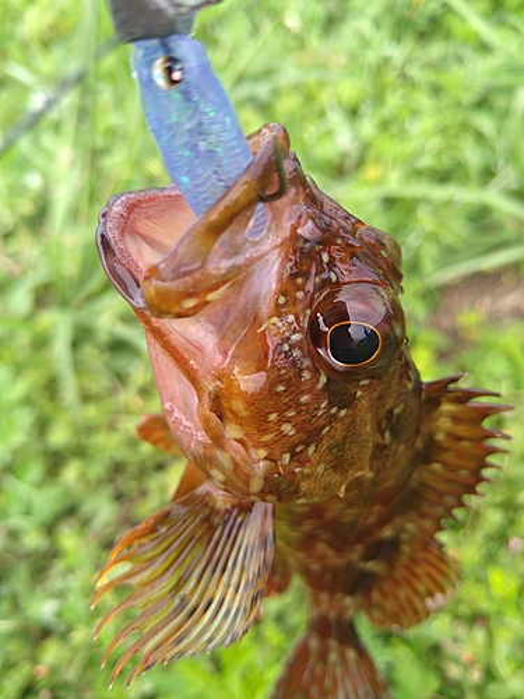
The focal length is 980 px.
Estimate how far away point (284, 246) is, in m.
0.15
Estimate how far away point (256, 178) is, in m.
0.14
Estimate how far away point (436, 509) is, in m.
0.20
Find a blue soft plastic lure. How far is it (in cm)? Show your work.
Position in the image: (192, 120)
Edge pixels: (158, 39), (259, 231)
Apparent span = √((259 − 158)² + (231 − 39)²) = 217 px
Real span ≈ 3.0 cm
Depth = focal length × real span / apparent span = 980 × 3.0 / 217 = 13.5 cm
